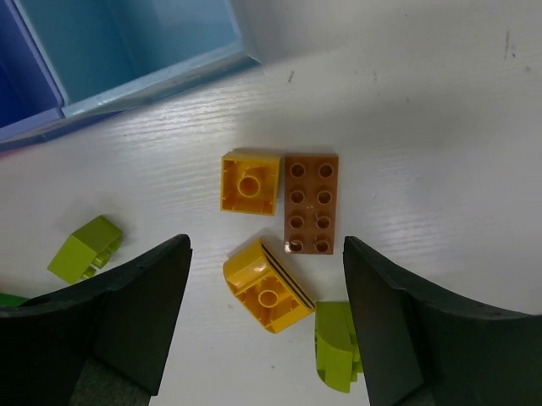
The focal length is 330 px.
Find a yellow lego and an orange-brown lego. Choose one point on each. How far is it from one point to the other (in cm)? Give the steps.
Yellow lego: at (258, 281), depth ~ 20.5 cm
Orange-brown lego: at (311, 173), depth ~ 19.5 cm
Offset across the image ~ 7.2 cm
Depth offset = 20.5 - 19.5 = 1.0 cm
Straight-line distance = sqrt(offset across the image**2 + depth offset**2) = sqrt(7.2**2 + 1.0**2) = 7.3 cm
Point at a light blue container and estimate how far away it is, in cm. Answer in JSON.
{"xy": [117, 55], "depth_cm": 17.1}
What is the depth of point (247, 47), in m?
0.13
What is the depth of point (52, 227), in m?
0.23
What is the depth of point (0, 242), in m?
0.23
